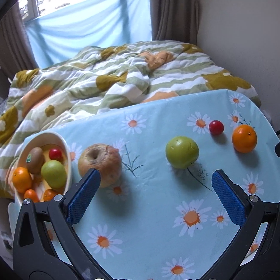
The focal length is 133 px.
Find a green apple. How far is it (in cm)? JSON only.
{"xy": [181, 152], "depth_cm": 19.3}
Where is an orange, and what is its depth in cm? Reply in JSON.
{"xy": [244, 139], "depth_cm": 21.1}
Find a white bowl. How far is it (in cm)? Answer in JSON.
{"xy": [64, 145], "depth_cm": 20.9}
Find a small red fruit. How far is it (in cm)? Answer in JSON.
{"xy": [216, 127], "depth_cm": 24.8}
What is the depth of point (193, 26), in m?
0.955
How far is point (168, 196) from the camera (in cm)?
19.9
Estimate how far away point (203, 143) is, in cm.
25.3
